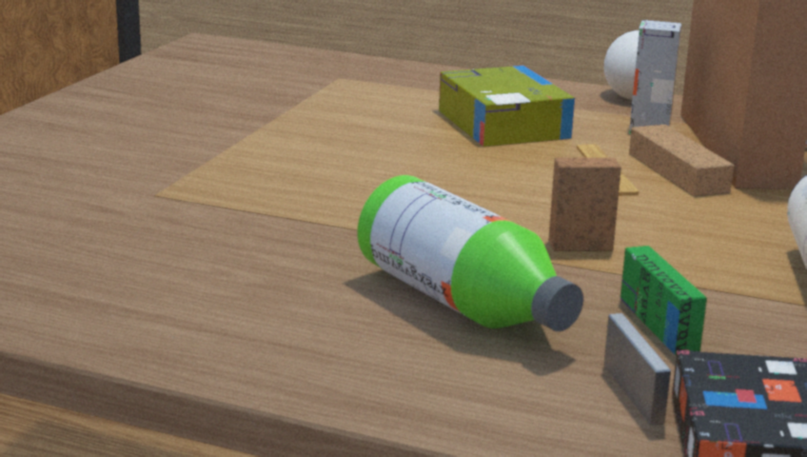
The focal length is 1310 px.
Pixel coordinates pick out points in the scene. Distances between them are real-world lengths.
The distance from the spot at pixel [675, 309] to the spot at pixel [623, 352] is 59mm.
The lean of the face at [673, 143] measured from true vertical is 90°.
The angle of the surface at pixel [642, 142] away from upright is 1°.
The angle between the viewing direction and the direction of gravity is 68°.
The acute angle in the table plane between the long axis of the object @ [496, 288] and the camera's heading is 38°.
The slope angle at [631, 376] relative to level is 90°.
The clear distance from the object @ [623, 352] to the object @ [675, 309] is 38mm.
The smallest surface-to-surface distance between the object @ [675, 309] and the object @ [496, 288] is 53mm.
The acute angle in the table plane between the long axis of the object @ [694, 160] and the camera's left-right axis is 71°.
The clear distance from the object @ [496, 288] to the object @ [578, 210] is 73mm.
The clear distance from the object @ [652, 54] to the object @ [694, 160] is 34mm.
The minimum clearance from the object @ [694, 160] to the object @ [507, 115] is 58mm.
